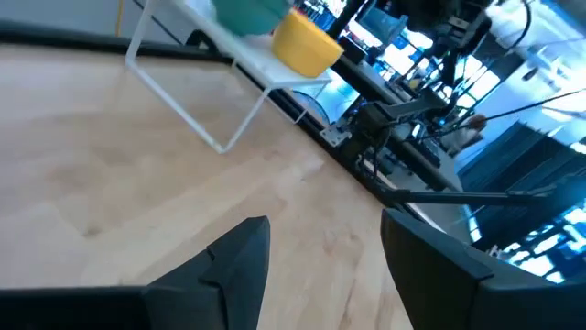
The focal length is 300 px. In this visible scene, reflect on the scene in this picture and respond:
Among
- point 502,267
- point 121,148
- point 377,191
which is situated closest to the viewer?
point 502,267

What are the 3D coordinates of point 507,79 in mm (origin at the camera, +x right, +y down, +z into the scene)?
(2892, -1210, 4000)

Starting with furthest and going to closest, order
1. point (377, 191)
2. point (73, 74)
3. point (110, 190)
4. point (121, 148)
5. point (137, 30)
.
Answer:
point (377, 191) > point (137, 30) > point (73, 74) > point (121, 148) > point (110, 190)

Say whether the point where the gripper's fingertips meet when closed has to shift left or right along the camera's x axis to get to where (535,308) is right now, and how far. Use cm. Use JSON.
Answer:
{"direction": "right", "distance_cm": 2.7}

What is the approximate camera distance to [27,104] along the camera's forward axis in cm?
29.7

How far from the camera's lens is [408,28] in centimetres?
46.1

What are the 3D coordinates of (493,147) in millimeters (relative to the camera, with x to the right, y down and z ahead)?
(3020, -319, 4473)

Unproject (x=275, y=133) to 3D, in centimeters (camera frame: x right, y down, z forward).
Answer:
(-4.2, -7.1, 60.7)

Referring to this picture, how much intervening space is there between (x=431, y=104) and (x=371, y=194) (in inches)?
11.60

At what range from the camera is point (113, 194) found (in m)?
0.284

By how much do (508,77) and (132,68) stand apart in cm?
485.6

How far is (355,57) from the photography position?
3.495 ft

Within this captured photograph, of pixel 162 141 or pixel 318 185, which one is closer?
pixel 162 141

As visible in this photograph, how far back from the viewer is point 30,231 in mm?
220

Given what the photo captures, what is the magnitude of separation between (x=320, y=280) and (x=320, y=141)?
39.2cm

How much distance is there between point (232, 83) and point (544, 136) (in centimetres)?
493.5

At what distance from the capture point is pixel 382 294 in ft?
1.419

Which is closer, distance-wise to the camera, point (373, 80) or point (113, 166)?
point (113, 166)

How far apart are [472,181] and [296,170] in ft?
16.095

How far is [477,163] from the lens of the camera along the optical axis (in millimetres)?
4584

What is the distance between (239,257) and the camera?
7.0 centimetres

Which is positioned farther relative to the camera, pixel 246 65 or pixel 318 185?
pixel 318 185

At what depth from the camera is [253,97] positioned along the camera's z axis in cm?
66.5

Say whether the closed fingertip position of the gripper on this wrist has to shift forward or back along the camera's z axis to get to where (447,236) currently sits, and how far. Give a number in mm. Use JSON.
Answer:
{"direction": "back", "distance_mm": 28}

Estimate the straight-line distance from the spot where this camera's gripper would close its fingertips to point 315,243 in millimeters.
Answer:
328

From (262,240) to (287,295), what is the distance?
0.864ft

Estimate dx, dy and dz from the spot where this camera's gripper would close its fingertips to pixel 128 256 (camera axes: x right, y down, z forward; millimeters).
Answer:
(-152, 56, 141)
